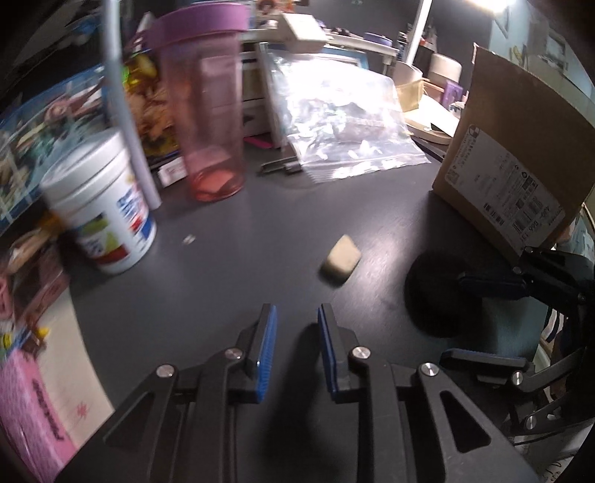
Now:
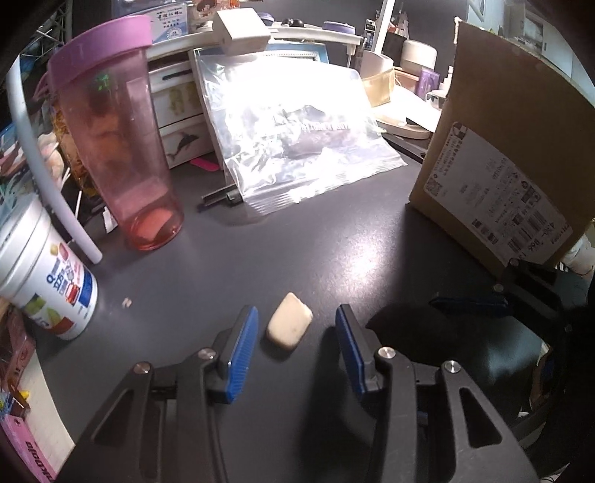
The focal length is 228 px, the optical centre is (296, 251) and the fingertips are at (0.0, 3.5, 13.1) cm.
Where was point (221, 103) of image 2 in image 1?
[285, 90]
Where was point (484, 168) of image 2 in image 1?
[493, 161]
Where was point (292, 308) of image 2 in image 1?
[346, 246]
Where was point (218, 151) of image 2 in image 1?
[275, 131]
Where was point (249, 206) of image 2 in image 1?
[305, 174]
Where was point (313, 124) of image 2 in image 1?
[355, 119]
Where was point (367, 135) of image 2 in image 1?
[398, 134]
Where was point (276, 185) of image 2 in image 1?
[327, 162]
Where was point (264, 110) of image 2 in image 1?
[318, 102]
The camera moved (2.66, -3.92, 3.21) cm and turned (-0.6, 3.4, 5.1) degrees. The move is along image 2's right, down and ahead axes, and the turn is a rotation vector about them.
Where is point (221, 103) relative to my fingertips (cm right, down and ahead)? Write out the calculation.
In image 1: (285, 90)
Lens distortion: too large to triangulate
Estimated depth ≈ 16.1 cm
Right of the camera ≈ -6.6 cm
Down from the camera ≈ -12.9 cm
From the fingertips = (right, down, depth) − fingertips = (-6.6, -12.9, 16.1) − (0.0, 3.5, 13.1) = (-6.6, -16.4, 3.0) cm
Between the fingers? no
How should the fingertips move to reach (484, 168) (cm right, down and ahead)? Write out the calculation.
In image 1: (493, 161)
Lens distortion: too large to triangulate
Estimated depth ≈ 11.8 cm
Right of the camera ≈ 14.0 cm
Down from the camera ≈ -6.2 cm
From the fingertips = (right, down, depth) − fingertips = (14.0, -6.2, 11.8) − (0.0, 3.5, 13.1) = (14.0, -9.7, -1.3) cm
Between the fingers? no
